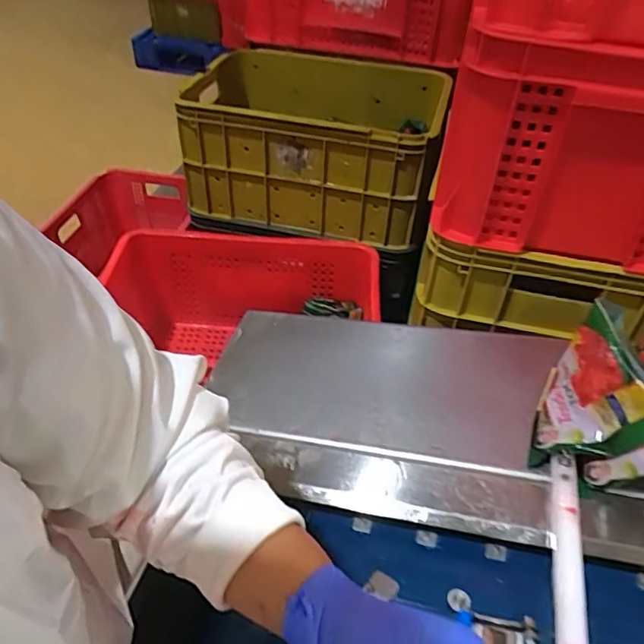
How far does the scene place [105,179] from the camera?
1663 millimetres

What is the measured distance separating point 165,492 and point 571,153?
56.8cm

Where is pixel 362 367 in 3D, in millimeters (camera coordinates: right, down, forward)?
(49, 54, 660)

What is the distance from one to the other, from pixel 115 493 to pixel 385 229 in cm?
86.4

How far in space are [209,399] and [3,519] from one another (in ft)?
0.557

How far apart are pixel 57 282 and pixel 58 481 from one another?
113 millimetres

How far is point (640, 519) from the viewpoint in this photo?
481 mm

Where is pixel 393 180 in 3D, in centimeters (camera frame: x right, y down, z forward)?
(13.3, -26.4, 102.3)

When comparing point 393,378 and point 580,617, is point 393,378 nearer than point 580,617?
No

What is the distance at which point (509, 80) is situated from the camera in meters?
0.579

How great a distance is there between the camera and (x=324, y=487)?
0.541m

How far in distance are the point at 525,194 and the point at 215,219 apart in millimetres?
703

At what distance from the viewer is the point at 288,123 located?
3.337ft

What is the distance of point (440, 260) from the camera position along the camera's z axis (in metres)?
0.755

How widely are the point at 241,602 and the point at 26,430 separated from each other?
0.497 feet

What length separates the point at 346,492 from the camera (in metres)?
0.533

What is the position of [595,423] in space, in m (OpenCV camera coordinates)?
(0.253, 0.094, 0.509)

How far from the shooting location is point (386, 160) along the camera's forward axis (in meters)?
1.000

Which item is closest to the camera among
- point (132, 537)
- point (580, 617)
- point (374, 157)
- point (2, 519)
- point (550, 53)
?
point (2, 519)

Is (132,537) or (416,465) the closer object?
(132,537)

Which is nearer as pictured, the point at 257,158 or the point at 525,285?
the point at 525,285

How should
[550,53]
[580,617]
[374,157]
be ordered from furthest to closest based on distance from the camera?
[374,157]
[550,53]
[580,617]

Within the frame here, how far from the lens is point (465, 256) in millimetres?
726
